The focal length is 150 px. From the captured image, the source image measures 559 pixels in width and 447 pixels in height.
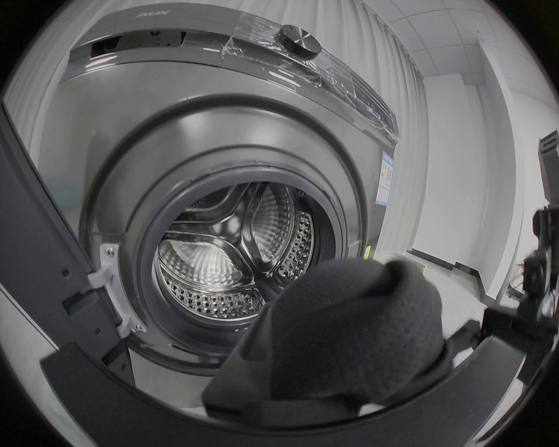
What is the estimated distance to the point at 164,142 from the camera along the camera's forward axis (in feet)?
0.365

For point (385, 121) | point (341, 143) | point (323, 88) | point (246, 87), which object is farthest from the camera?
point (385, 121)

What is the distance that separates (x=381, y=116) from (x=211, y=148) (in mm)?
310

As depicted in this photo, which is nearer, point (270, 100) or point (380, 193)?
point (270, 100)

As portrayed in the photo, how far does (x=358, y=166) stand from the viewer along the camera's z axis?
0.744 ft

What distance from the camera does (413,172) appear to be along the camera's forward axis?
1.280 m

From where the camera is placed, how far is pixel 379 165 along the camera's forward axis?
0.837 feet

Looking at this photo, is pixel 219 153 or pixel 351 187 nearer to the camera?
pixel 219 153

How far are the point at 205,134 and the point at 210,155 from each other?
0.022 metres

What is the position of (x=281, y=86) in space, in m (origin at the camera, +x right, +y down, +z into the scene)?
(0.002, -0.154, 0.135)

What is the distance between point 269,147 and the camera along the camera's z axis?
0.534 feet

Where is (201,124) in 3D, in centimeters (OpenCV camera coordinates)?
(-7.7, -9.6, 12.2)

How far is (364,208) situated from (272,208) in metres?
0.321

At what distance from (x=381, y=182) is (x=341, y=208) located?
124 mm

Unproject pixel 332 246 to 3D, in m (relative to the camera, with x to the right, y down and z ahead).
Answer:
(0.096, 0.042, 0.262)

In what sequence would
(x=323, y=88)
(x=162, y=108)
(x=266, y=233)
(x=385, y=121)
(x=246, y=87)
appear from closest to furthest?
(x=162, y=108)
(x=246, y=87)
(x=323, y=88)
(x=385, y=121)
(x=266, y=233)

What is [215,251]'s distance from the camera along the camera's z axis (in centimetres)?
45.8

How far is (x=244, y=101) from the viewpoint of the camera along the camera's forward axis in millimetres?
129

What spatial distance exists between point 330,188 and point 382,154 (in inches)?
6.26

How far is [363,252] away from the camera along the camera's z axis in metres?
0.304

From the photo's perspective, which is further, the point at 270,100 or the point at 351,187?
the point at 351,187

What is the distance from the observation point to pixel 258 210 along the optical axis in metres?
0.493
